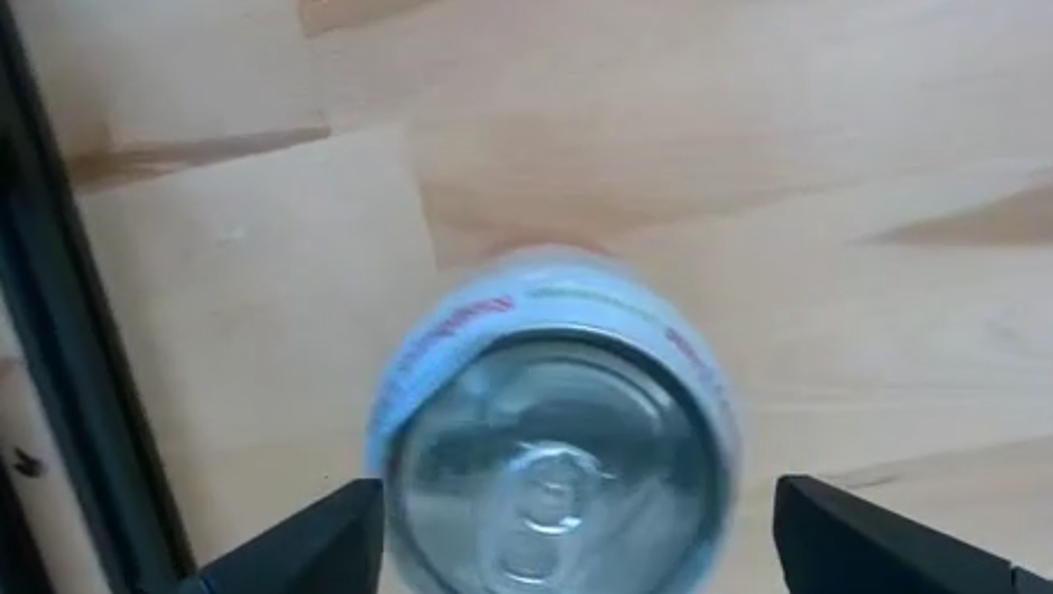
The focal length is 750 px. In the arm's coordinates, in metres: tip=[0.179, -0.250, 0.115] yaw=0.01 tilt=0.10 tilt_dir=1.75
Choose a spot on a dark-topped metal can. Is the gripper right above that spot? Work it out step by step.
Dark-topped metal can: at (555, 431)
Spot straight below the gripper: (586, 511)
Error right in the picture: about -0.005 m
Error up in the picture: about 0.012 m
Picture right, in the arm's axes = (cos(yaw), sin(yaw)) = (cos(0.01), sin(0.01)) = (1.000, 0.010)
Picture up, in the arm's axes = (-sin(yaw), cos(yaw)) = (-0.010, 1.000)
Move = error right * picture right + error up * picture up = -0.005 * (1.000, 0.010) + 0.012 * (-0.010, 1.000) = (-0.005, 0.012) m
Goal = tip + move = (0.179, -0.250) + (-0.005, 0.012) = (0.174, -0.238) m
Length of the move = sqrt((-0.005)^2 + 0.012^2) = 0.013 m
Lined up (within 0.02 m)? 0.013 < 0.02, so yes
